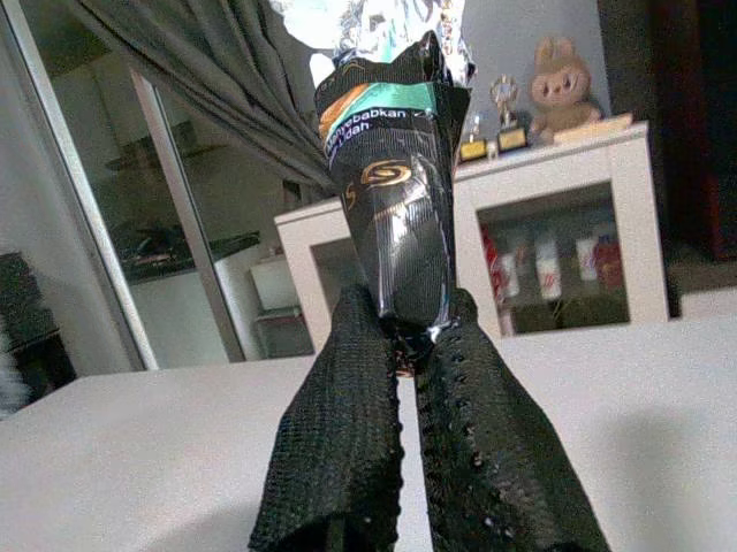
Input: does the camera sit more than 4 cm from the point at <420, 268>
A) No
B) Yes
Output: B) Yes
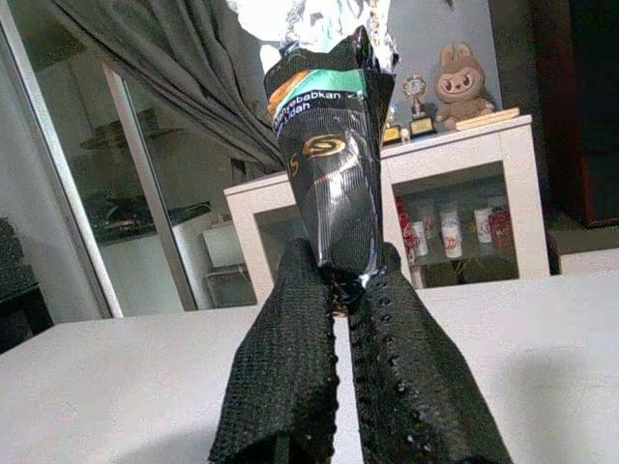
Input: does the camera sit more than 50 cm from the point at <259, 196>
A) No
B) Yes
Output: B) Yes
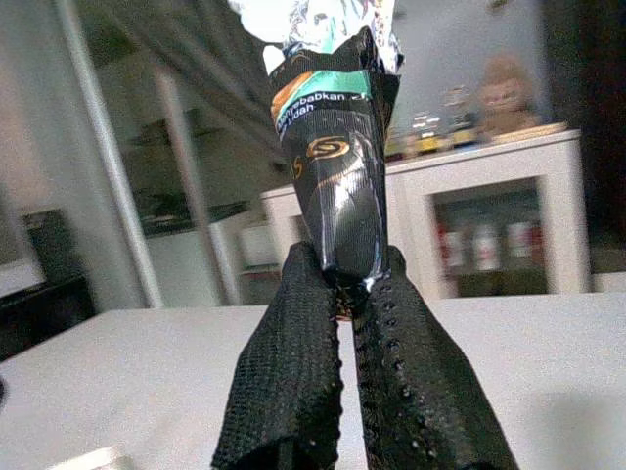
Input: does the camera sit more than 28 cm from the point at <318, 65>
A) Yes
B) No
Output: B) No
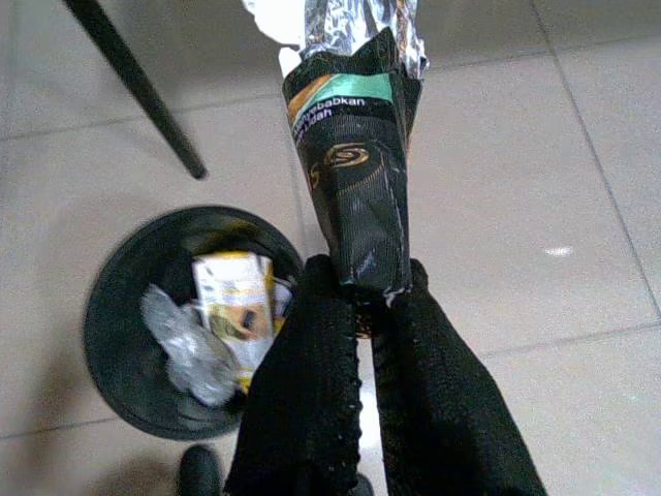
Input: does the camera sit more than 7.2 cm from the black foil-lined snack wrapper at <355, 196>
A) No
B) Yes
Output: B) Yes
